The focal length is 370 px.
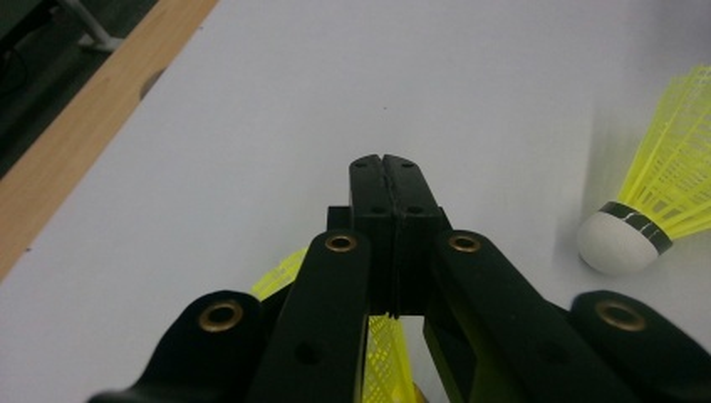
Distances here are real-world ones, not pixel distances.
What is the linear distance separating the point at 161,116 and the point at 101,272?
113 mm

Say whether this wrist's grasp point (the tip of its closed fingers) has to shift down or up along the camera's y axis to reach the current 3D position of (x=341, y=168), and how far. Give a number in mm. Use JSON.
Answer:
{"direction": "up", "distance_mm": 21}

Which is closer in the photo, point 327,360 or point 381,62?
point 327,360

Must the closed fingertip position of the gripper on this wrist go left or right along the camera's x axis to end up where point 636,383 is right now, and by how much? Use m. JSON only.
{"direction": "right", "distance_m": 0.028}

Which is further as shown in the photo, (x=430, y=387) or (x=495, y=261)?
(x=430, y=387)

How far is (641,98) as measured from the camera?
0.194m

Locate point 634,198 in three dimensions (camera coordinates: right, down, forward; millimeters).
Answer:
(110, -1, 142)

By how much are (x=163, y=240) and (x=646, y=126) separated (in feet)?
0.877

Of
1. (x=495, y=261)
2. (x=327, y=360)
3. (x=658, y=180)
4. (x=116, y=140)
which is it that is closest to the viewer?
(x=327, y=360)

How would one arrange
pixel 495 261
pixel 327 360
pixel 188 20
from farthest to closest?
1. pixel 188 20
2. pixel 495 261
3. pixel 327 360

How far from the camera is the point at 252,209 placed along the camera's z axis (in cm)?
20.6

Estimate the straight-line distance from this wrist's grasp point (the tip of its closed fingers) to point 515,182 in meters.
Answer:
0.103

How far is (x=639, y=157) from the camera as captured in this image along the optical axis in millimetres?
147

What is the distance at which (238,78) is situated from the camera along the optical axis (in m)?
0.260

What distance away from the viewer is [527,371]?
4.8cm

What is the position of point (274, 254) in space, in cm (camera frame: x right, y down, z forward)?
(-4.3, 2.7, 19.0)

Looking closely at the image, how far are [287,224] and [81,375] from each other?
12.5cm

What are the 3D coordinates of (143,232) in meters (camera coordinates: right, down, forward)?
(-0.124, 0.018, 0.212)

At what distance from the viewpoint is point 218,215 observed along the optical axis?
0.208 metres

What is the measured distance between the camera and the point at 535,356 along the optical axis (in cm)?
5.0

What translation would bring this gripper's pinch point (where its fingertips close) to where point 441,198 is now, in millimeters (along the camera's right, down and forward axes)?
(35, -3, 77)

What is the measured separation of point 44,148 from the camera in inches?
11.45

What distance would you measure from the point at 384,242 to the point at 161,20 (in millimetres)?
362

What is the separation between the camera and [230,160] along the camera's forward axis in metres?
0.225

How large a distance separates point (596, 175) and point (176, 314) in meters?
0.222

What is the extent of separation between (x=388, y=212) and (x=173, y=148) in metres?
0.200
